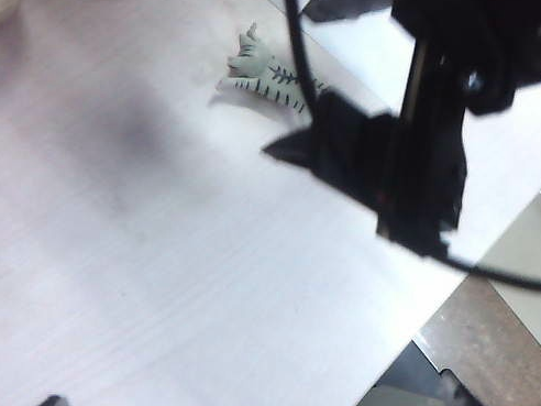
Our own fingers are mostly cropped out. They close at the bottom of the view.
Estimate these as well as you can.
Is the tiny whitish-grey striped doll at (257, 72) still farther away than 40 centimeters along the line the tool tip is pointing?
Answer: No.
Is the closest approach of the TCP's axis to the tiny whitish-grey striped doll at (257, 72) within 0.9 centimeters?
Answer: No.
